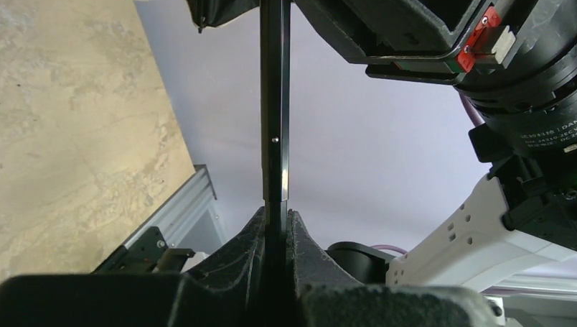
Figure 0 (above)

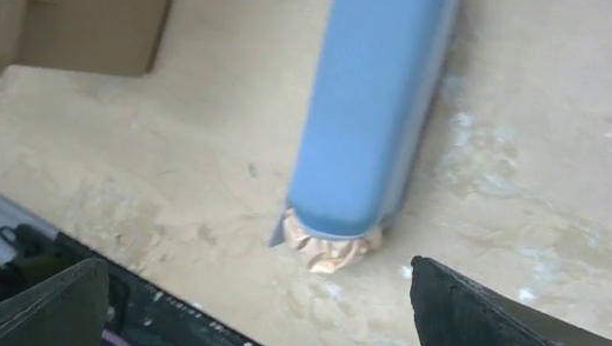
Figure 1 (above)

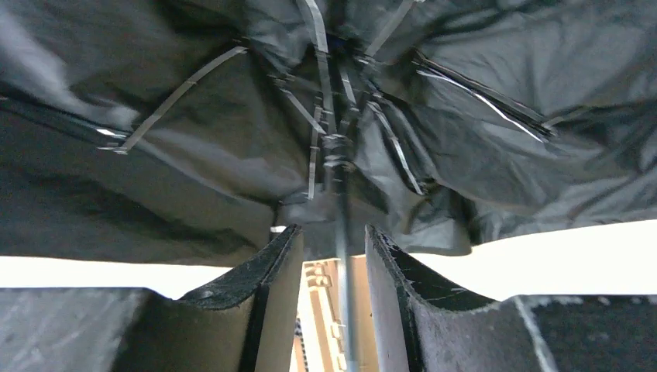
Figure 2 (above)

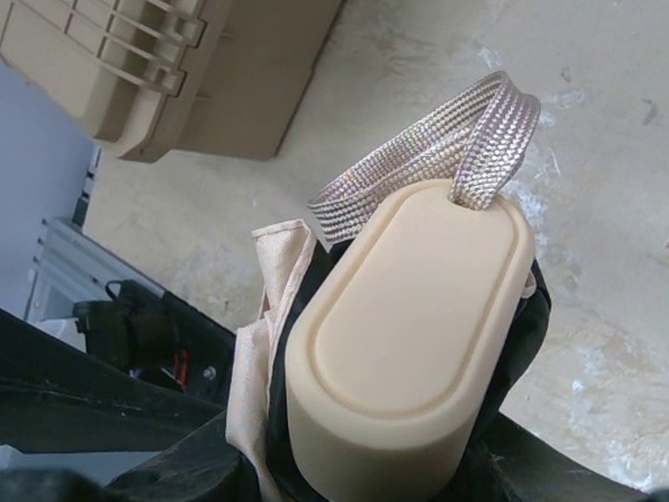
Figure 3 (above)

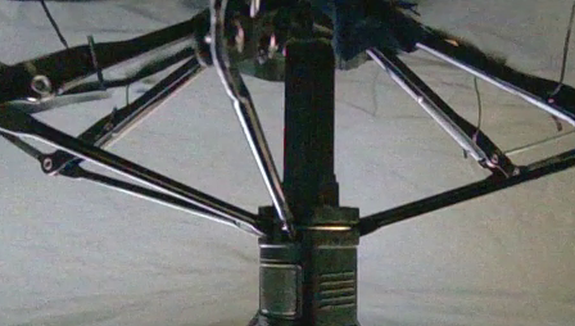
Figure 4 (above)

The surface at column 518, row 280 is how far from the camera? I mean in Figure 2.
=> 17.6 inches
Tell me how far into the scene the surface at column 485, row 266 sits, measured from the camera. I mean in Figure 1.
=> 13.3 inches
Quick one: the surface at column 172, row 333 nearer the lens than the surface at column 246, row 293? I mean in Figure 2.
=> yes
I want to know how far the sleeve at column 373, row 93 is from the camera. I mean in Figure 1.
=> 12.5 inches
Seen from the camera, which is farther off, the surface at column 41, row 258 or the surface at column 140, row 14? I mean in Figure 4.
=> the surface at column 41, row 258
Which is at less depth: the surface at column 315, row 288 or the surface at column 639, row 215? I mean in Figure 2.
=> the surface at column 639, row 215
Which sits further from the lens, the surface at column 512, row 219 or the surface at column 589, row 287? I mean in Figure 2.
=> the surface at column 512, row 219
